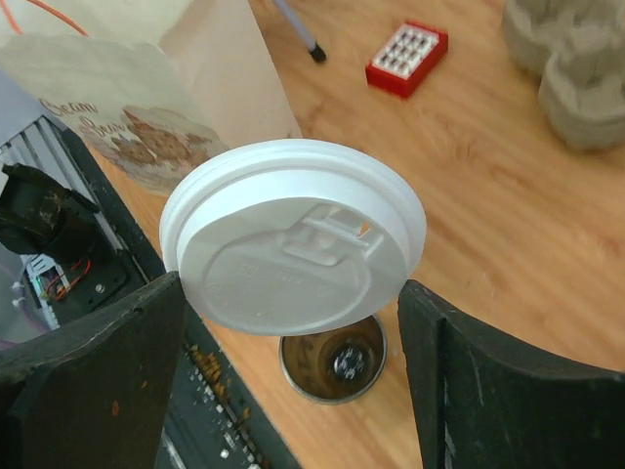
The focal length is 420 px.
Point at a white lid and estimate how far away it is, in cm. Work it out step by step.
Location: (286, 273)
Edge pixels: (163, 253), (425, 220)
Apparent size = √((425 − 163)² + (253 − 220)²) = 264 px
True size ≈ 8.4 cm
Distance from the camera = focal length × true size / apparent size = 420 × 8.4 / 264 = 13.4 cm
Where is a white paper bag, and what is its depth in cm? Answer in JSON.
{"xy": [162, 85], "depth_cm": 32.1}
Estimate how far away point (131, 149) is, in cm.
45.3
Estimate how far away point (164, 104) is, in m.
0.34
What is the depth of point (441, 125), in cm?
51.3
